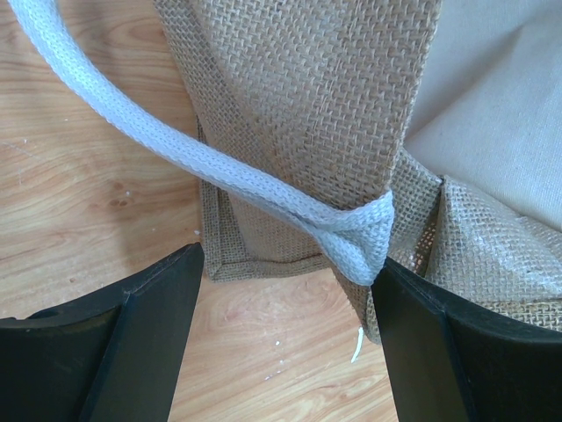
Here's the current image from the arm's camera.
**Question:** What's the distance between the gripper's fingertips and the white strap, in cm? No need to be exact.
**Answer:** 5

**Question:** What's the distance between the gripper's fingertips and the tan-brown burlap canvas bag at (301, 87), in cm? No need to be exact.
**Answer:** 7

